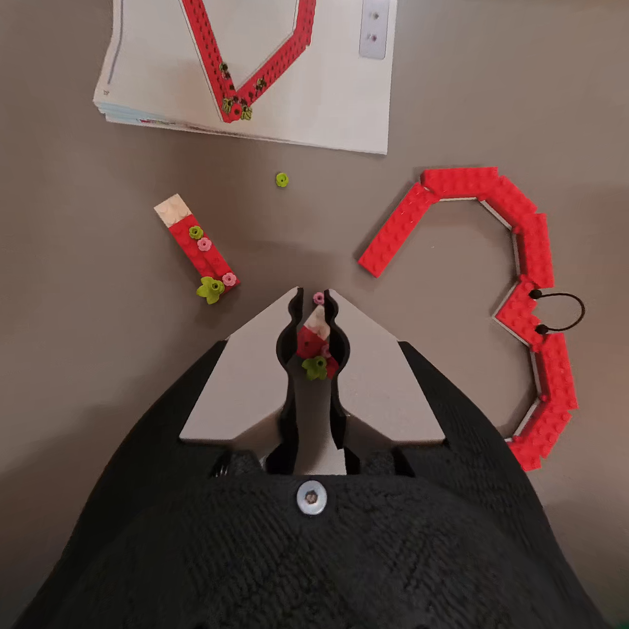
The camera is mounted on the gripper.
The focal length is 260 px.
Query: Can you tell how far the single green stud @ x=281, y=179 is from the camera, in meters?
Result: Approximately 0.162 meters.
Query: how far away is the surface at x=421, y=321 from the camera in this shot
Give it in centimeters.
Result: That's 17.0 centimeters.
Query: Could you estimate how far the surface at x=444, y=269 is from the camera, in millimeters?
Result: Somewhere near 173 millimeters.
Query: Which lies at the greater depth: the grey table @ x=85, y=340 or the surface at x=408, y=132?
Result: The surface at x=408, y=132 is further.
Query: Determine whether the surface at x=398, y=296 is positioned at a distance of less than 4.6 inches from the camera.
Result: no
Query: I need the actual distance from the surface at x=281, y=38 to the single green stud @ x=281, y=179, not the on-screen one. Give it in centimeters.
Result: 9.1 centimeters or so.
